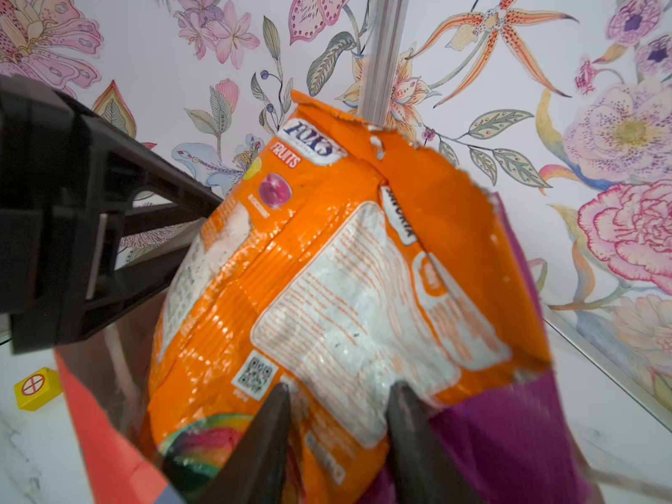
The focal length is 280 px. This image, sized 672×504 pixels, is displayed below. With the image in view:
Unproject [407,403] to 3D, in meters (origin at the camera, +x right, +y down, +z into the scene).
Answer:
(0.020, 0.040, 0.082)

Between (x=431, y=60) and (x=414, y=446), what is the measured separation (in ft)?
1.639

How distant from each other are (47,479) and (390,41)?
2.197ft

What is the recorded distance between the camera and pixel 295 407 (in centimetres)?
9.2

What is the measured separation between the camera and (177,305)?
0.105 meters

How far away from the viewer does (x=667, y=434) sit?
0.347m

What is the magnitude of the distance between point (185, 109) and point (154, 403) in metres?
0.365

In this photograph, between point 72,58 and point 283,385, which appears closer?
point 283,385

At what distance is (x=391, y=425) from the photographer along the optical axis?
0.273 ft

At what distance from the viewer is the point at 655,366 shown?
377 mm

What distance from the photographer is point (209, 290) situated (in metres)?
0.100

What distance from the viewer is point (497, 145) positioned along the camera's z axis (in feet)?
1.354

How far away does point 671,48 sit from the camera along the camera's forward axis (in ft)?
0.828

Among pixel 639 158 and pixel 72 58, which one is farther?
pixel 639 158

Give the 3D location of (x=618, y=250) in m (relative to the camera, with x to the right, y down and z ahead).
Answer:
(0.357, -0.003, 0.354)

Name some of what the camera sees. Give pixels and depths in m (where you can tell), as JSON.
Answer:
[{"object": "small yellow block", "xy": [38, 387], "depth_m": 0.320}, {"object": "purple packet", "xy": [510, 436]}]

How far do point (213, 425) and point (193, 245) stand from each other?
6.2 cm

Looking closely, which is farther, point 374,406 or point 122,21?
point 122,21
